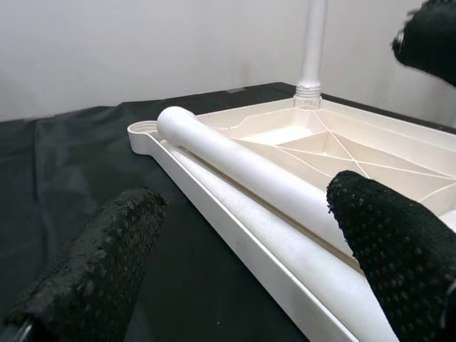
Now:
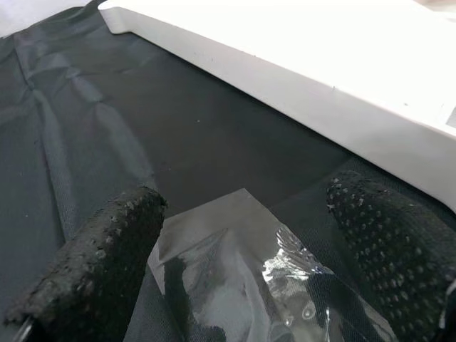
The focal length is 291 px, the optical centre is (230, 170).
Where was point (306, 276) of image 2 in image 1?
out of view
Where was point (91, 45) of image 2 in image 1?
[111, 161]
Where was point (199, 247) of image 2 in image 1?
out of view
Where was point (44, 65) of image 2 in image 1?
[59, 175]
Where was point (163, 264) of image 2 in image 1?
out of view
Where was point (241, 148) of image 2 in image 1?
out of view
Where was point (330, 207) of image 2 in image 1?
on the gripper
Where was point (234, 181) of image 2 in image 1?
out of view
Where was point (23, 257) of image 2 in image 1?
out of view
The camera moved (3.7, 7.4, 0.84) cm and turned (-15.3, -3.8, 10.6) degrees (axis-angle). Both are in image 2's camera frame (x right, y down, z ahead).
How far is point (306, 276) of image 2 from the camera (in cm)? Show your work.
Same point in image 1: out of view, so can't triangulate
Estimated depth: about 11.3 cm
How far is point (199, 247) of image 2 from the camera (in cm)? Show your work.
Same point in image 1: out of view, so can't triangulate
Estimated depth: about 13.1 cm
